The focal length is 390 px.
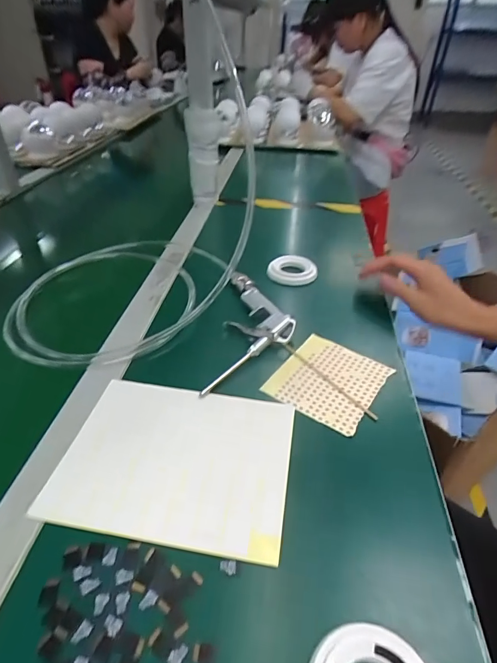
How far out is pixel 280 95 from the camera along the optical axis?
1.948m

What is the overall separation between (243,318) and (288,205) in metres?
0.423

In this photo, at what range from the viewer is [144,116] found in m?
1.492

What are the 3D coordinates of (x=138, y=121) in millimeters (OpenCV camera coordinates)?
(-417, -797, 1487)

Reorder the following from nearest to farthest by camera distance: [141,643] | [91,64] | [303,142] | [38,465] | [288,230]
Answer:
[141,643]
[38,465]
[288,230]
[303,142]
[91,64]

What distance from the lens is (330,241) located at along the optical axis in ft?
2.660

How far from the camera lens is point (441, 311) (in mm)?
481

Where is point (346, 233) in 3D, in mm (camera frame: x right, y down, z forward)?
(205, -205, 824)

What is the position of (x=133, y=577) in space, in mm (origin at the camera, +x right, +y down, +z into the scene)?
(-76, 164, 261)

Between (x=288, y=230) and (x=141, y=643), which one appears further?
(x=288, y=230)

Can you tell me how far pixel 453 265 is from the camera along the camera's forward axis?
1.048 metres

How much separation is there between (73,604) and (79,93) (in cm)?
184.0

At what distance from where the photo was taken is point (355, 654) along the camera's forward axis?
0.224m

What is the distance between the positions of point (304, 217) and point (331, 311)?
22.1 centimetres

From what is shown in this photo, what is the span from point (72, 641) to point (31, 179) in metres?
1.034

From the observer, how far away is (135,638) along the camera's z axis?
0.235m

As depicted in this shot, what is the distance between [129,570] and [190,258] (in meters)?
0.449

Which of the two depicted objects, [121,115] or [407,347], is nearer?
[407,347]

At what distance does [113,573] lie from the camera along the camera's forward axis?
26.3 cm

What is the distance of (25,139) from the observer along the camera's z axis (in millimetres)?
1006

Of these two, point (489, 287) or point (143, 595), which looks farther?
point (489, 287)

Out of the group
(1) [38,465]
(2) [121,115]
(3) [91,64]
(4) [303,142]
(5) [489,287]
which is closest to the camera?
(1) [38,465]

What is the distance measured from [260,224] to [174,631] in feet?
2.221
